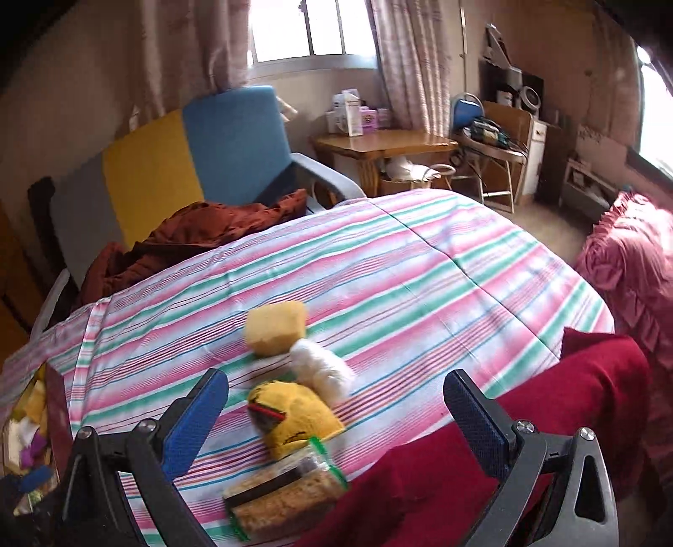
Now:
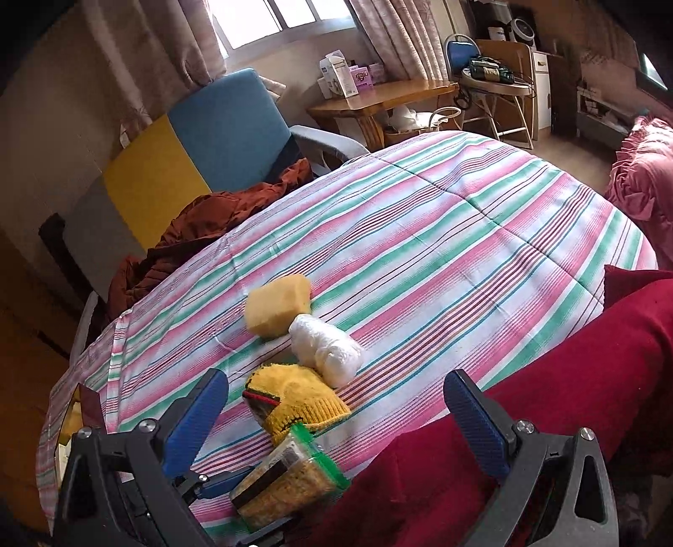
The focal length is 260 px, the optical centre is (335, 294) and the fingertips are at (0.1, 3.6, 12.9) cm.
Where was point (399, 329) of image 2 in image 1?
[387, 363]
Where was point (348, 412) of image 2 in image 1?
[342, 429]
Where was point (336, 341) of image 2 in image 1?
[335, 366]
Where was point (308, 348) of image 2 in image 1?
[308, 369]
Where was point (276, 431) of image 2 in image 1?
[279, 443]
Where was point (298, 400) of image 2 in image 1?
[302, 416]
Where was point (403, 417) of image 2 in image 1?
[387, 436]
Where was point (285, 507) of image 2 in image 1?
[291, 511]
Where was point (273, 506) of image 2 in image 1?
[277, 509]
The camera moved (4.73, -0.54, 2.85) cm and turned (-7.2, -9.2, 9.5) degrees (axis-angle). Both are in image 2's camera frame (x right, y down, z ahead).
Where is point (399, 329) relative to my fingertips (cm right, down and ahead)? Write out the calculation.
In image 1: (387, 363)
Lens distortion: small
Corrected for the turn = (387, 363) rotated by (7.2, 9.2, -9.5) degrees = (439, 318)
Parallax in x = 439 - 399 = 40 px
Pixels from centre = 439 - 335 = 104 px
Depth = (focal length * move right - pixels from centre * move ahead) / parallax = (260 * 4.73 - 104 * 2.85) / 40 = (1229.8 - 296.4) / 40 = 933.4 / 40 = 23.3 cm
Right of the camera ~ 6.0 cm
Down from the camera ~ 3.2 cm
Offset = (right, down, depth) - fingertips = (6.0, 3.2, 23.3) - (0.1, 3.6, 12.9) = (5.9, -0.4, 10.4) cm
Would closing now pinch that exact spot? no
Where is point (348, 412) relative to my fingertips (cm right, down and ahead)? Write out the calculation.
In image 1: (342, 429)
Lens distortion: significant, but it mostly cancels in the depth
Corrected for the turn = (342, 429) rotated by (7.2, 9.2, -9.5) degrees = (402, 386)
Parallax in x = 402 - 348 = 54 px
Pixels from centre = 402 - 335 = 67 px
Depth = (focal length * move right - pixels from centre * move ahead) / parallax = (260 * 4.73 - 67 * 2.85) / 54 = (1229.8 - 190.95) / 54 = 1038.85 / 54 = 19.2 cm
Right of the camera ~ 1.0 cm
Down from the camera ~ 9.5 cm
Offset = (right, down, depth) - fingertips = (1.0, 9.5, 19.2) - (0.1, 3.6, 12.9) = (0.9, 5.9, 6.3) cm
Would closing now pinch that exact spot? no
